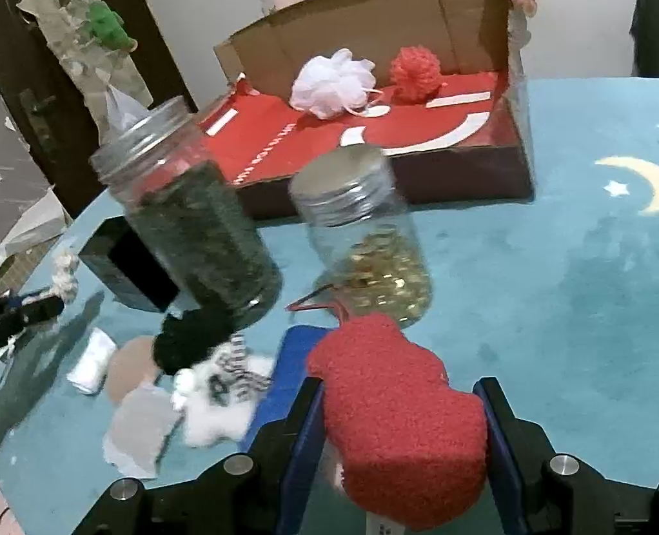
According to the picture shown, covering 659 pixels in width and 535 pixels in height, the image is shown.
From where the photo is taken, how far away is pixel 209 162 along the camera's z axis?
0.19 metres

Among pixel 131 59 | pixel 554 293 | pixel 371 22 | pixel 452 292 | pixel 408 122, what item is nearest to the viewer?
pixel 554 293

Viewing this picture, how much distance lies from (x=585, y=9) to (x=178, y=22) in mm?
1594

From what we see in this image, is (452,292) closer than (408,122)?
Yes

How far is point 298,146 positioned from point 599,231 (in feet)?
0.99

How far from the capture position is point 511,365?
14.4 cm

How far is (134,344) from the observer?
254mm

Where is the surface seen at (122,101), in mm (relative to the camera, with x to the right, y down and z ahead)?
(-803, -620, 1268)

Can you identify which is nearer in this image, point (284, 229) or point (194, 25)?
point (284, 229)

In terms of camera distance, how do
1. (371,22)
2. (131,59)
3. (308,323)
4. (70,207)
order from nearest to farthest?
1. (308,323)
2. (371,22)
3. (70,207)
4. (131,59)

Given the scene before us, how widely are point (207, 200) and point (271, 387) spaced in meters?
0.10

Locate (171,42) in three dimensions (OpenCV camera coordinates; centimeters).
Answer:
(-76.8, -102.5, 152.8)

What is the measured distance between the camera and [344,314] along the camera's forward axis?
0.20m

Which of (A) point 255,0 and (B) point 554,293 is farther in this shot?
(A) point 255,0

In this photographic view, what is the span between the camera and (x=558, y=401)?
123 mm

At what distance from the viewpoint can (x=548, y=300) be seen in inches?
6.20

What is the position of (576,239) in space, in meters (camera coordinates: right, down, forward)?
(0.125, -0.016, 0.176)

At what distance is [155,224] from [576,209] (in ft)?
0.74

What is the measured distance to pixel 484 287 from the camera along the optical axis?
17.9 centimetres

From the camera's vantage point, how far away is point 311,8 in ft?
1.33

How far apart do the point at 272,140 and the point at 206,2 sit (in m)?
1.37

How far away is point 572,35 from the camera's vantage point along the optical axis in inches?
36.81

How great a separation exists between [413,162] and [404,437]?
0.16 meters
